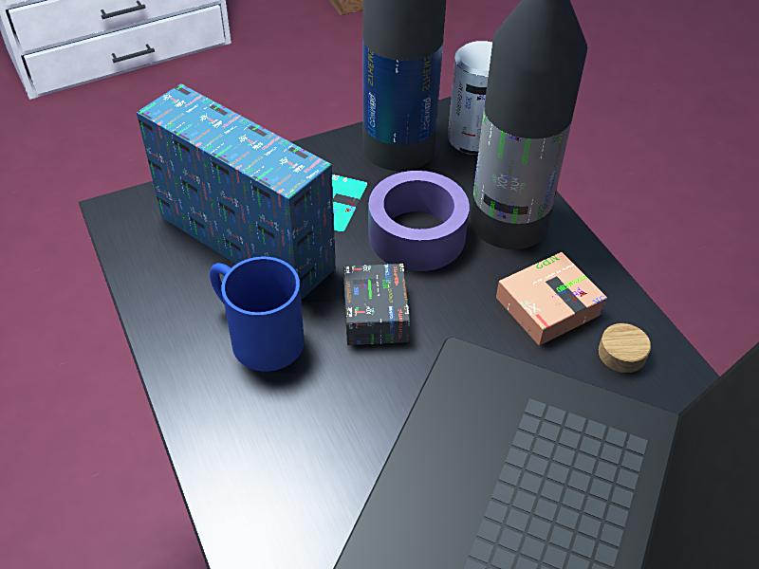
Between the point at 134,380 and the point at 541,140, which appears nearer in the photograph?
the point at 541,140

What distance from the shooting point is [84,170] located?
86.21 inches

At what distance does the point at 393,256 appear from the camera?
937mm

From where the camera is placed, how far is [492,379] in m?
0.84

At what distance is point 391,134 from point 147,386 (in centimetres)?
39.6

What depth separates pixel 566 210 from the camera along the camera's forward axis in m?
1.01

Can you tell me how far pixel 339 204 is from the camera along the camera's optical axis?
1.01 metres

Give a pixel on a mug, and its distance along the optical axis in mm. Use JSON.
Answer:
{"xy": [262, 293], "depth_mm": 873}

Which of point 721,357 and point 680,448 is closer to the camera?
point 680,448

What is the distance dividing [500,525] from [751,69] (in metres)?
2.17

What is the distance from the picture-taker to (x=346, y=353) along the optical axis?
0.87m

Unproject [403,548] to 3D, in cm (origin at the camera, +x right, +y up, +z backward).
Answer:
(2.0, -21.7, -72.5)

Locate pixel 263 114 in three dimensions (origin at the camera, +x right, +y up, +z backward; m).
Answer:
(-0.309, 0.453, -2.346)

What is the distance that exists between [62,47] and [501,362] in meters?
1.87

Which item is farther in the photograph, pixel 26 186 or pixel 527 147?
pixel 26 186

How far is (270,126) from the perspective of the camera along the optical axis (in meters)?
2.31

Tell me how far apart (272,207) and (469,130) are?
31.6cm

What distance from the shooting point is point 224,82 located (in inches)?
95.98
